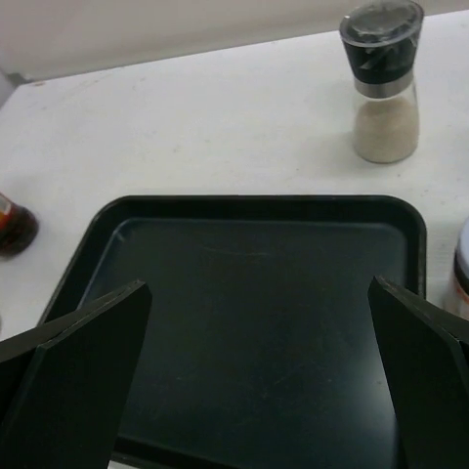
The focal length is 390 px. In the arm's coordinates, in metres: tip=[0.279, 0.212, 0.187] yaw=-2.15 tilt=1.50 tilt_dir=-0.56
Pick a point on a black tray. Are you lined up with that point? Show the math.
Black tray: pixel (260, 373)
Going straight down, the gripper lands at: (331, 393)
Error right in the image ≈ -0.054 m
Error up in the image ≈ 0.019 m
Image right, in the arm's axes = (cos(yaw), sin(yaw)) = (cos(-2.15), sin(-2.15)) = (-0.547, -0.837)
Image up, in the arm's axes = (-sin(yaw), cos(yaw)) = (0.837, -0.547)
Move = error right × image right + error up × image up = -0.054 × (-0.547, -0.837) + 0.019 × (0.837, -0.547) = (0.045, 0.035) m
Target = tip + move = (0.279, 0.212) + (0.045, 0.035) = (0.324, 0.247) m
Length of the move = √(0.045² + 0.035²) = 0.057 m
Lined up (within 0.02 m)? 0.057 ≥ 0.02, so no
